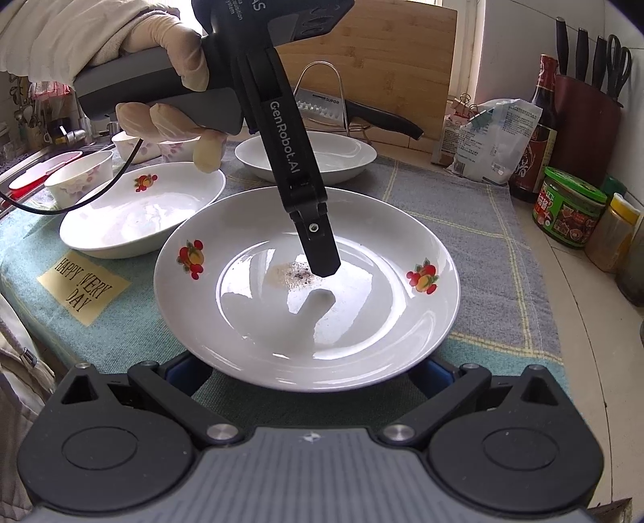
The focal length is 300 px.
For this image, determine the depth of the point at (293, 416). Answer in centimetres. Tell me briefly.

Seen from the camera, the point at (293, 416) lies at a depth of 13.8 centimetres.

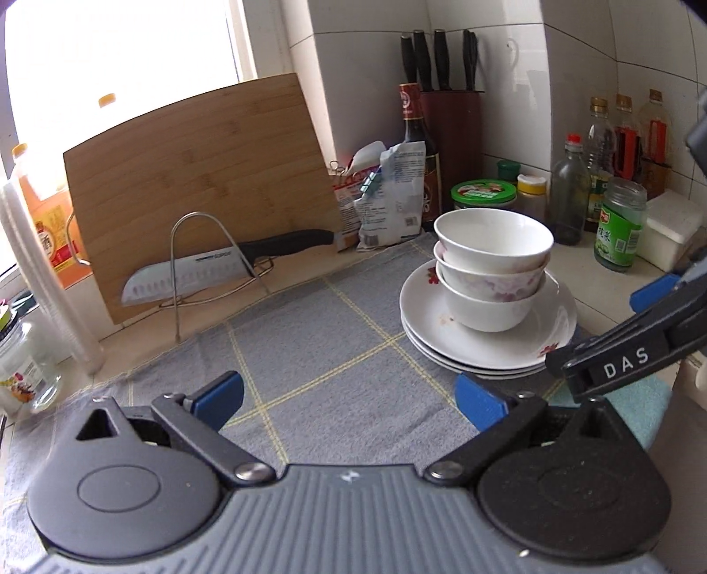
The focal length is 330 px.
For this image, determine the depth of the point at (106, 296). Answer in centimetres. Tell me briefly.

Seen from the camera, the point at (106, 296) lies at a depth of 34.4 centimetres.

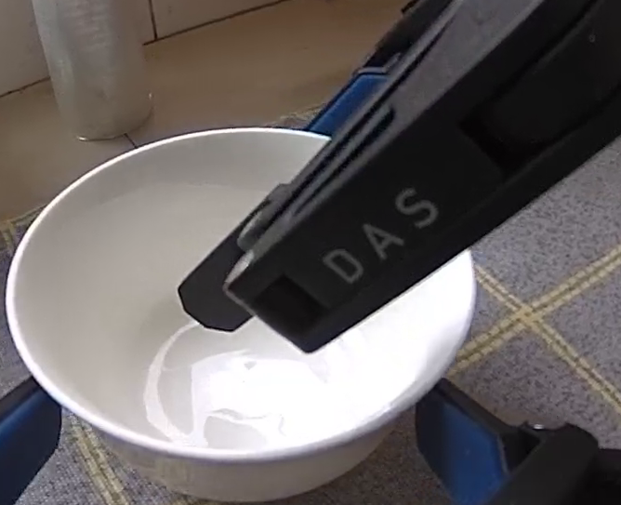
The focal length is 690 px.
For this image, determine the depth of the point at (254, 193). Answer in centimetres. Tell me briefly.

Seen from the camera, the point at (254, 193) lies at a depth of 20.2 centimetres.

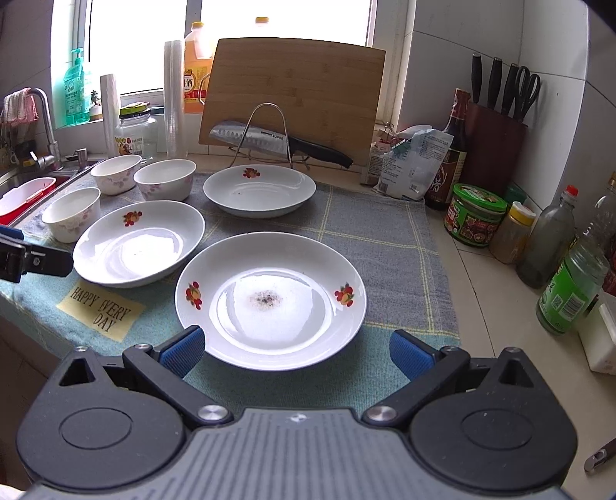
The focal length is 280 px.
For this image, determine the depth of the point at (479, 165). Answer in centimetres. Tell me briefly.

Seen from the camera, the point at (479, 165) lies at a depth of 44.3 centimetres.

